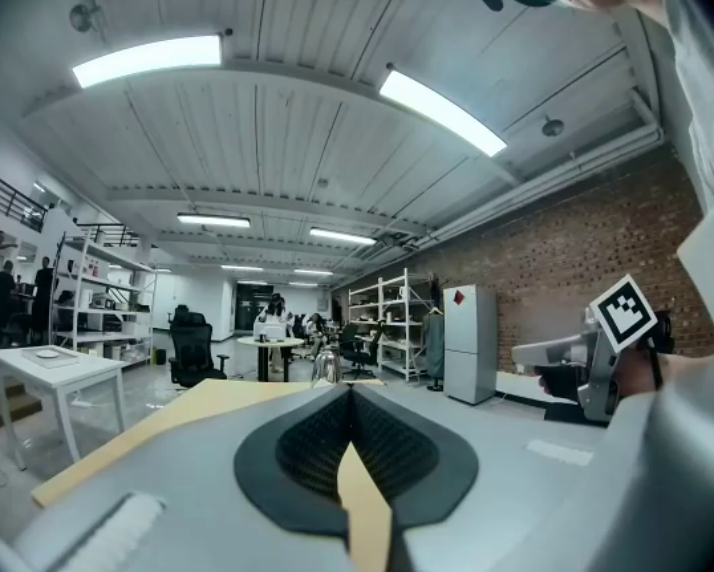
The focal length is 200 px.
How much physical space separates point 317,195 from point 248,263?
9.804 feet

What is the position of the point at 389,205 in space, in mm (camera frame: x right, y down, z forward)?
(518, -1274, 3008)

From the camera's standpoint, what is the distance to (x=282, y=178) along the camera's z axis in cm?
230.3

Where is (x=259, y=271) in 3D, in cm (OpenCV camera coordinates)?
(-250.4, -38.3, 478.6)

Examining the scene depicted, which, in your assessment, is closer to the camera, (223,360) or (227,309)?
(223,360)

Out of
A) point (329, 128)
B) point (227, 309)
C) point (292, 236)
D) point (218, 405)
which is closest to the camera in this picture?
point (218, 405)

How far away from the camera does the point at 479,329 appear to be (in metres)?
2.189

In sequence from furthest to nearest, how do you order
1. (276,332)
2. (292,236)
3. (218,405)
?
(292,236) > (276,332) > (218,405)

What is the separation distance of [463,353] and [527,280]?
1.237 metres

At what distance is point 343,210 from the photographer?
3.062m

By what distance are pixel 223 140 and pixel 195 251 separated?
12.803ft

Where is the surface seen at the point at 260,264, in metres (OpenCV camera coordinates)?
(-2.443, -0.549, 4.737)

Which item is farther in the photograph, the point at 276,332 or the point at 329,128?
the point at 276,332

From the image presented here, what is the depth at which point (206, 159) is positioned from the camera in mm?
1744

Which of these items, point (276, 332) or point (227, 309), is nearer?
point (276, 332)

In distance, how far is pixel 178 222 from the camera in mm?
2996

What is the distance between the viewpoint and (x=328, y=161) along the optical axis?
2066 millimetres

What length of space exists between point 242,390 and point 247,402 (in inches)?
5.98

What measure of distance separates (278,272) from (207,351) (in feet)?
10.300

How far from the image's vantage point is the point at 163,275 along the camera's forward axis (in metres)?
4.058

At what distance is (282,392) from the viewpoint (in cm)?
86.7

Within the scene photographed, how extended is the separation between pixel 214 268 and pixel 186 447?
5.939 m

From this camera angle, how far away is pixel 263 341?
244.8 centimetres
